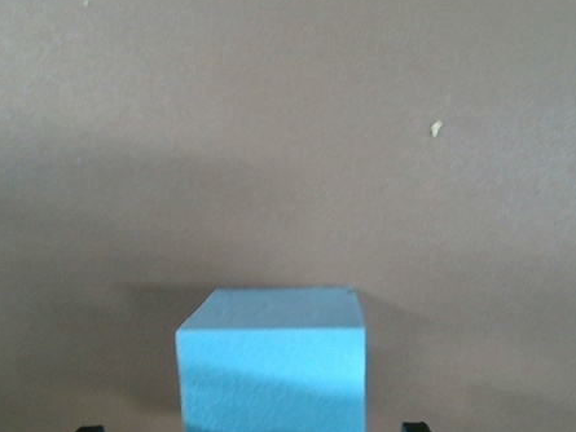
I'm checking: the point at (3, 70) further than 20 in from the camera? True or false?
False.
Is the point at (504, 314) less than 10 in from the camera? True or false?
True.
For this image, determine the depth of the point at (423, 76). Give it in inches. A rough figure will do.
The point at (423, 76) sits about 8 in away.
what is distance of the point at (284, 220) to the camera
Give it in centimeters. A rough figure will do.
It's about 21 cm away.
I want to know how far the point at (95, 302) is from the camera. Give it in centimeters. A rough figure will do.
The depth is 21 cm.
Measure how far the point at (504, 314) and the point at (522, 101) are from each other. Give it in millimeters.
Just about 86 mm.
